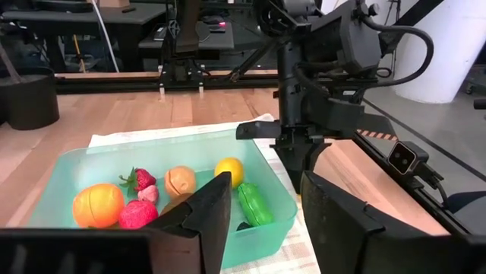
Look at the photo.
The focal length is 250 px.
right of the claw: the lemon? no
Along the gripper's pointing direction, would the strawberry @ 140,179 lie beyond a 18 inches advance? no
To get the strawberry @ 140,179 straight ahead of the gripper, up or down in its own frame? down
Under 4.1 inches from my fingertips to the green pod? no
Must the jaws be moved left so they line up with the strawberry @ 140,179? yes
